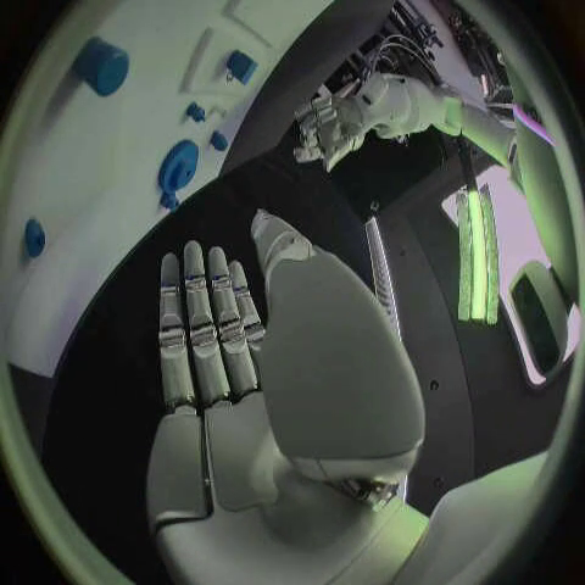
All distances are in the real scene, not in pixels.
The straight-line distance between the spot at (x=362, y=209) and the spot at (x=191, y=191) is 291 cm.
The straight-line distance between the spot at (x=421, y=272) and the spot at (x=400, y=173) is 165 cm.
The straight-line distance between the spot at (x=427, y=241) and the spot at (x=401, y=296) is 70 cm.
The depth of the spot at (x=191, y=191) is 25 cm.
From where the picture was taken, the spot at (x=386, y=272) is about 190 cm away.
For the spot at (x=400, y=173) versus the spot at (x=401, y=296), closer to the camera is the spot at (x=401, y=296).
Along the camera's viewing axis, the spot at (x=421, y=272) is 151 cm out.
